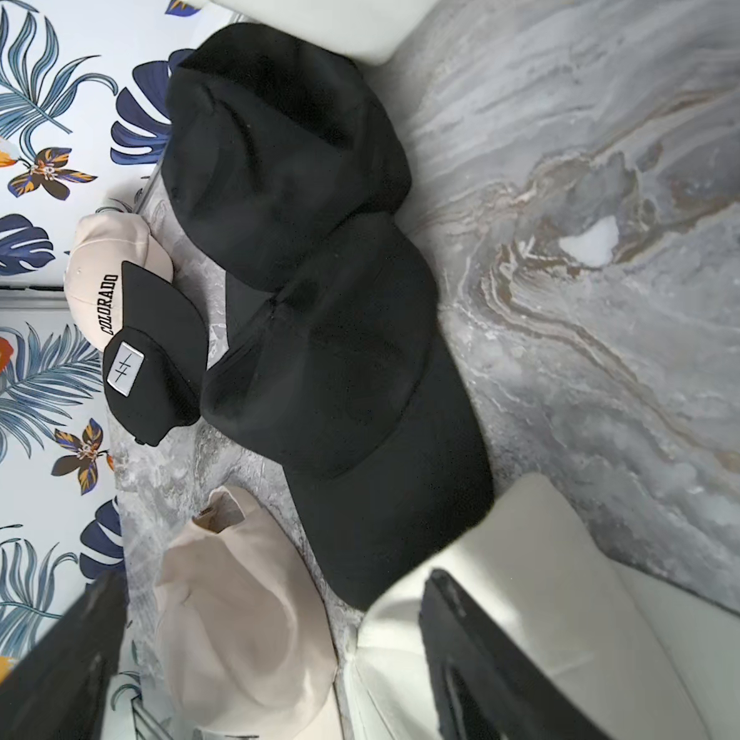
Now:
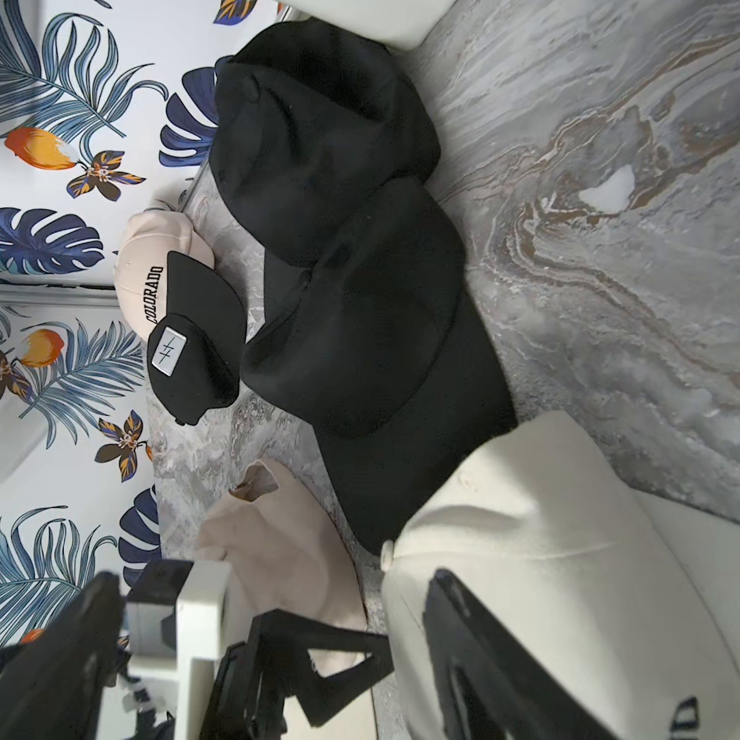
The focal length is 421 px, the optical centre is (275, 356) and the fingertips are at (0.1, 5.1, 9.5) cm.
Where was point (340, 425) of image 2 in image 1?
[306, 466]
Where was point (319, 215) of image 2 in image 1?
[282, 244]
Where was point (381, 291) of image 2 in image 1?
[349, 337]
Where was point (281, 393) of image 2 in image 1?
[243, 437]
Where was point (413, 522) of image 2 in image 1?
[381, 607]
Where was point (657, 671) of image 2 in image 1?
out of view
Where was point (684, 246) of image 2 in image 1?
[670, 310]
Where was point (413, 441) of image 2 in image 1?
[384, 487]
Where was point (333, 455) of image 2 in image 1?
[298, 492]
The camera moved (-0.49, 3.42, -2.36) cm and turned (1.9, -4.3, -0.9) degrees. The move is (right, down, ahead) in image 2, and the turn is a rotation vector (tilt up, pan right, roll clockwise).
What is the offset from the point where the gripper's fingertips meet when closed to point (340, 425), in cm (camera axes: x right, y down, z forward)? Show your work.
Match in image 1: (306, 466)
Lens distortion: small
Corrected for the turn = (306, 466) rotated by (-1.9, 4.3, 0.9) degrees = (337, 483)
Shift in y = 483 − 425 = 58 px
Pixels from centre = 483 − 356 = 127 px
Depth = (focal length × move down − pixels from centre × move ahead) ÷ shift = (421 × 3.42 − 127 × (-2.36)) ÷ 58 = (1439.82 − (-299.72)) ÷ 58 = 1739.54 ÷ 58 = 30.0 cm
Right of the camera ≈ 4.6 cm
Down from the camera ≈ 4.6 cm
Offset = (right, down, depth) − fingertips = (4.6, 4.6, 30.0) − (0.1, 5.1, 9.5) = (4.5, -0.5, 20.5) cm
Is that point where the fingertips would close? no
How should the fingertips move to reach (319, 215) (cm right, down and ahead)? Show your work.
Match in image 1: (282, 244)
Lens distortion: small
Corrected for the turn = (282, 244) rotated by (-1.9, 4.3, 0.9) degrees = (315, 259)
Shift in y = 259 − 215 = 44 px
Pixels from centre = 259 − 356 = -97 px
Depth = (focal length × move down − pixels from centre × move ahead) ÷ shift = (421 × 3.42 − (-97) × (-2.36)) ÷ 44 = (1439.82 − 228.92) ÷ 44 = 1210.9 ÷ 44 = 27.5 cm
Right of the camera ≈ 2.9 cm
Down from the camera ≈ -8.6 cm
Offset = (right, down, depth) − fingertips = (2.9, -8.6, 27.5) − (0.1, 5.1, 9.5) = (2.8, -13.7, 18.0) cm
Is that point where the fingertips would close? no
